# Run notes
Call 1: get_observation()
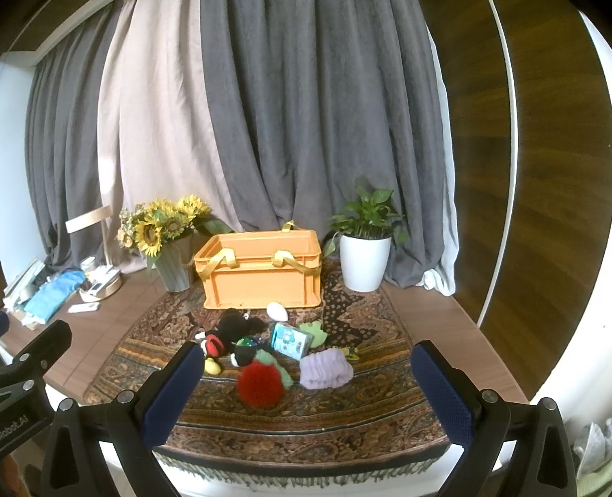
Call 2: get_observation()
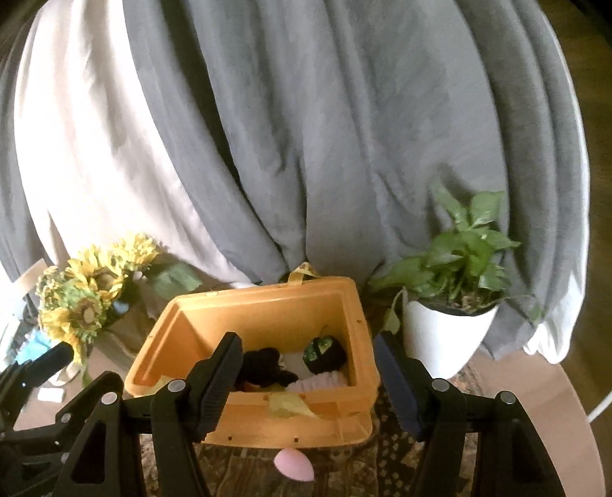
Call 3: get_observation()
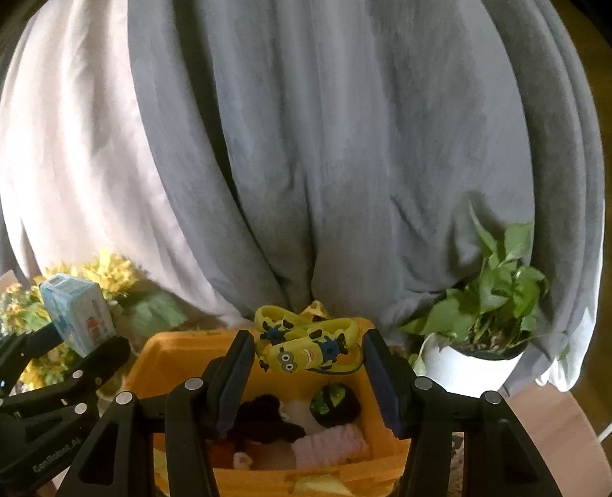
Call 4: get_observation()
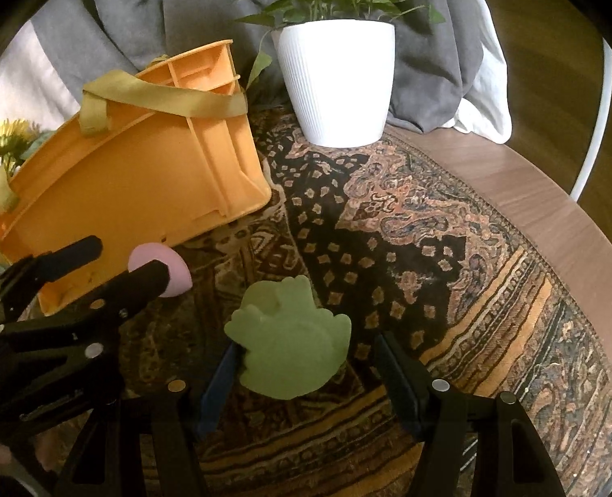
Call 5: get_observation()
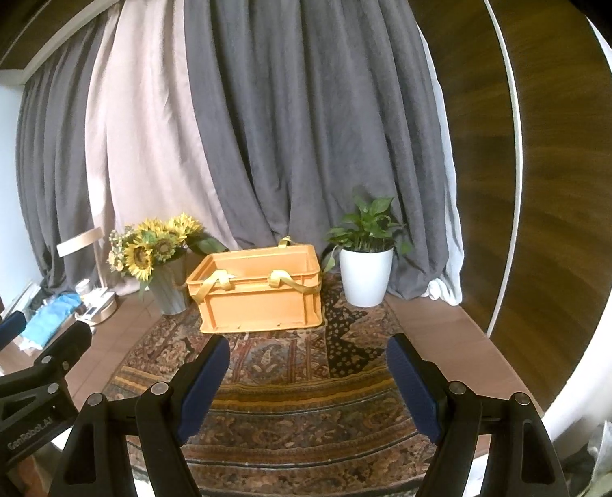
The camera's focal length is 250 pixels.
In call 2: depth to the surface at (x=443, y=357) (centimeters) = 27.6
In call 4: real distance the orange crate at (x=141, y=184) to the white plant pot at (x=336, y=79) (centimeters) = 20.3
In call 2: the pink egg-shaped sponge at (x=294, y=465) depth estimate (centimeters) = 21.1
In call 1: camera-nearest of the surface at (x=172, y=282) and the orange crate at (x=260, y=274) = orange crate at (x=260, y=274)
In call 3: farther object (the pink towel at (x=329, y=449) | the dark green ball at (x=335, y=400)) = dark green ball
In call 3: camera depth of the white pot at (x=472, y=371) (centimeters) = 19.4
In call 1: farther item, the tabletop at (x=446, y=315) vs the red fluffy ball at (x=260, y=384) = tabletop
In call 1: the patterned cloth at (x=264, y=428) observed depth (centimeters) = 29.1
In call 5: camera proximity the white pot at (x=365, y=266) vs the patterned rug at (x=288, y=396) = patterned rug
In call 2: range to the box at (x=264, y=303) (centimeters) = 35.7
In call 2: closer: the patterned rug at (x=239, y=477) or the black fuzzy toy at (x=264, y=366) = patterned rug
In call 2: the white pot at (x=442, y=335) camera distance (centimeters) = 25.3
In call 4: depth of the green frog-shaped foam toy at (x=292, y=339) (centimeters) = 10.2
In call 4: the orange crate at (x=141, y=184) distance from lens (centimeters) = 15.2
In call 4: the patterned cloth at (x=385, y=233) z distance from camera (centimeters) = 17.6
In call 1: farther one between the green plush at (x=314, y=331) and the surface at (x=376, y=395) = green plush at (x=314, y=331)
